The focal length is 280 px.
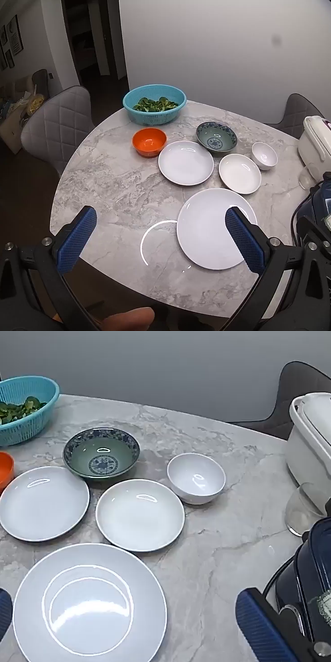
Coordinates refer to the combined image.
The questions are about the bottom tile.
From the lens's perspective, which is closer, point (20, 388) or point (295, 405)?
point (295, 405)

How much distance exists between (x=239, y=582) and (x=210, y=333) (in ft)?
2.938

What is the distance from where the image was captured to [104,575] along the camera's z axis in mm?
411

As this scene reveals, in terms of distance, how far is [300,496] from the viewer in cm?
51.8

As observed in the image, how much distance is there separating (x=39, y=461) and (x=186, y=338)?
0.751 m

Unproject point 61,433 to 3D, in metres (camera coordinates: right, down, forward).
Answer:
(-0.249, -0.155, 0.623)

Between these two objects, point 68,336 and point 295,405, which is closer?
point 295,405

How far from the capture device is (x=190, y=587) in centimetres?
41.9

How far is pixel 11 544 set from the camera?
421 mm

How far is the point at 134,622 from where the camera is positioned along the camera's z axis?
372 mm

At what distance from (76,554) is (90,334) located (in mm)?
961

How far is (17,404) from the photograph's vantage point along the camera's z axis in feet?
2.189

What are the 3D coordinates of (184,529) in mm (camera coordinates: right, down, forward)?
(33, 58, 488)

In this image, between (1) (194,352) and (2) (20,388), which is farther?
(1) (194,352)

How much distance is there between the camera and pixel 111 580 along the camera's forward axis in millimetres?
408

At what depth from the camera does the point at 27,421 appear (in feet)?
1.688

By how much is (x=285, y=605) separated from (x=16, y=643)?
16.12 inches
